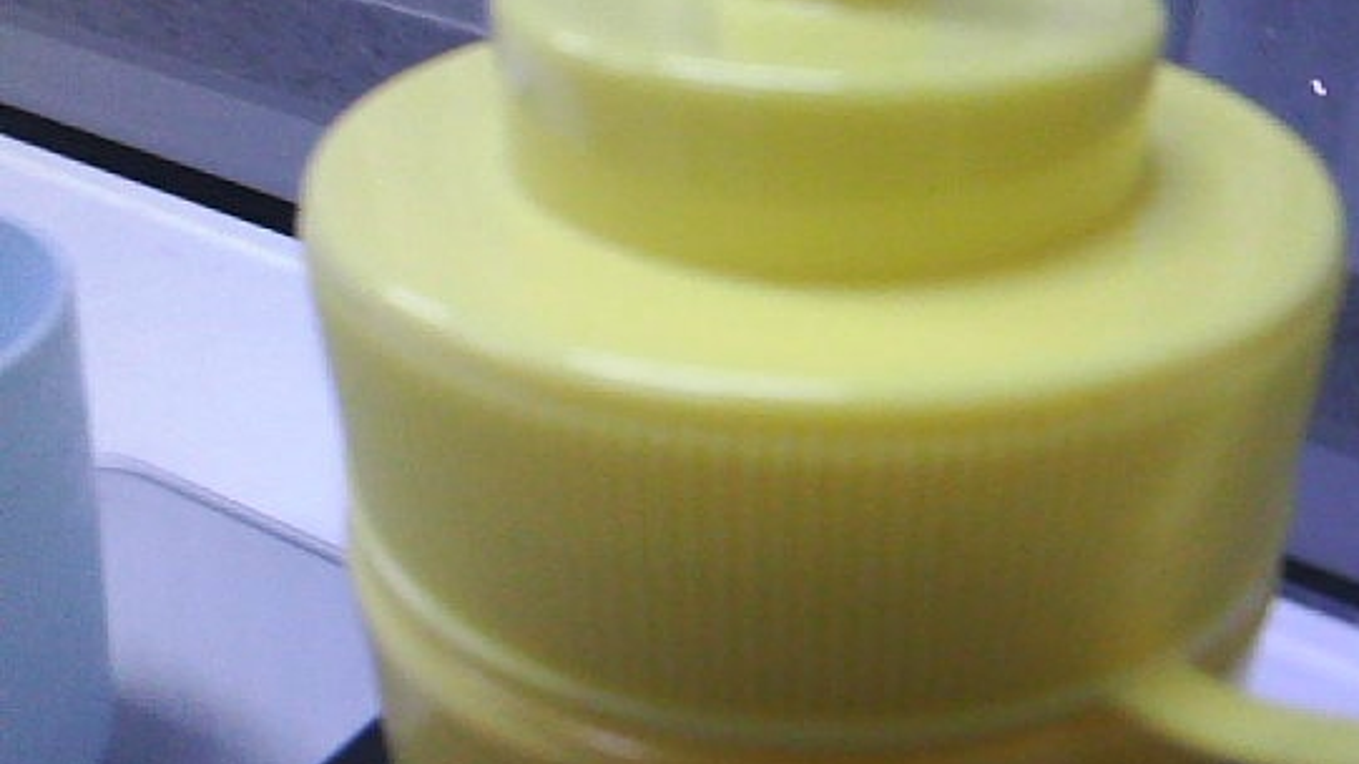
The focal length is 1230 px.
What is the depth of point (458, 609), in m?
0.068
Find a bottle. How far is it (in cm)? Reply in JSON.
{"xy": [830, 481], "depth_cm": 5.6}
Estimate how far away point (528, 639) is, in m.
0.065
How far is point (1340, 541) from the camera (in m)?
0.341
